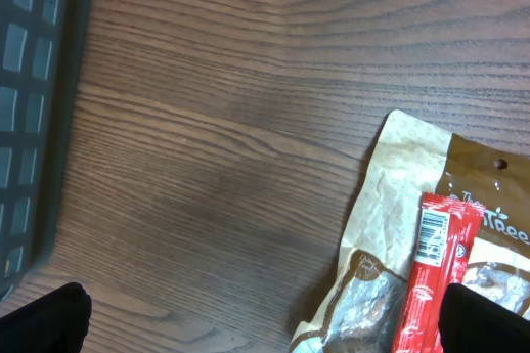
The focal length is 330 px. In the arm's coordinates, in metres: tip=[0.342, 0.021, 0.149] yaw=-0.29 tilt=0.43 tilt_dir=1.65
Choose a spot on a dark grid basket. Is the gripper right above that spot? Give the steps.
Dark grid basket: at (6, 42)
Going straight down, the gripper lands at: (292, 218)
Offset right in the picture ≈ -0.156 m
Offset up in the picture ≈ 0.109 m
Picture right, in the arm's axes = (cos(yaw), sin(yaw)) = (cos(-0.29), sin(-0.29)) = (0.958, -0.286)
Picture up, in the arm's axes = (-sin(yaw), cos(yaw)) = (0.286, 0.958)
Move = offset right × picture right + offset up × picture up = -0.156 × (0.958, -0.286) + 0.109 × (0.286, 0.958) = (-0.118, 0.149) m
New position = tip + move = (0.342, 0.021) + (-0.118, 0.149) = (0.224, 0.170) m
Length of the move = √((-0.118)² + 0.149²) = 0.190 m
Lined up (within 0.02 m)? 0.190 ≥ 0.02, so no
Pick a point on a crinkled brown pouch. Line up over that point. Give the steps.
Crinkled brown pouch: at (529, 247)
Going straight down, the gripper lands at: (292, 218)
Offset right in the picture ≈ 0.149 m
Offset up in the picture ≈ -0.010 m
Picture right, in the arm's axes = (cos(yaw), sin(yaw)) = (cos(-0.29), sin(-0.29)) = (0.958, -0.286)
Picture up, in the arm's axes = (-sin(yaw), cos(yaw)) = (0.286, 0.958)
Move = offset right × picture right + offset up × picture up = 0.149 × (0.958, -0.286) + (-0.010) × (0.286, 0.958) = (0.140, -0.052) m
New position = tip + move = (0.342, 0.021) + (0.140, -0.052) = (0.482, -0.031) m
Length of the move = √(0.140² + (-0.052)²) = 0.149 m
Lined up before the move (within 0.02 m)? 0.149 ≥ 0.02, so no
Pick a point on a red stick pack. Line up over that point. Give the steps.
Red stick pack: at (452, 216)
Going straight down, the gripper lands at: (292, 218)
Offset right in the picture ≈ 0.099 m
Offset up in the picture ≈ 0.010 m
Picture right, in the arm's axes = (cos(yaw), sin(yaw)) = (cos(-0.29), sin(-0.29)) = (0.958, -0.286)
Picture up, in the arm's axes = (-sin(yaw), cos(yaw)) = (0.286, 0.958)
Move = offset right × picture right + offset up × picture up = 0.099 × (0.958, -0.286) + 0.010 × (0.286, 0.958) = (0.098, -0.019) m
New position = tip + move = (0.342, 0.021) + (0.098, -0.019) = (0.440, 0.002) m
Length of the move = √(0.098² + (-0.019)²) = 0.100 m
Lined up before the move (within 0.02 m)? 0.100 ≥ 0.02, so no
